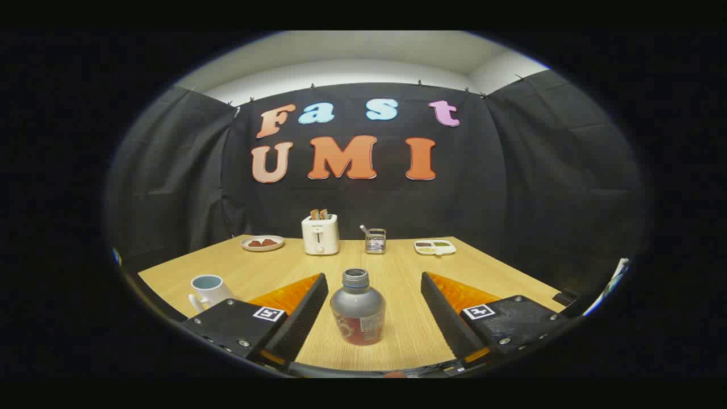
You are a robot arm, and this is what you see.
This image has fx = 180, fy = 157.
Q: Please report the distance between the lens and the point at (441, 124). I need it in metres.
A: About 0.945 metres.
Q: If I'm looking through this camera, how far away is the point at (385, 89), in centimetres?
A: About 92.4 centimetres.
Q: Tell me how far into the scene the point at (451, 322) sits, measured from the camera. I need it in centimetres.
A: About 7.1 centimetres.
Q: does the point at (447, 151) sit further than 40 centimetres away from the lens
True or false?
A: True.
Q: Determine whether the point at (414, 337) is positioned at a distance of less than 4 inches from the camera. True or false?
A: False.
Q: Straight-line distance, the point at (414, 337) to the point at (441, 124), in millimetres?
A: About 1161 millimetres.
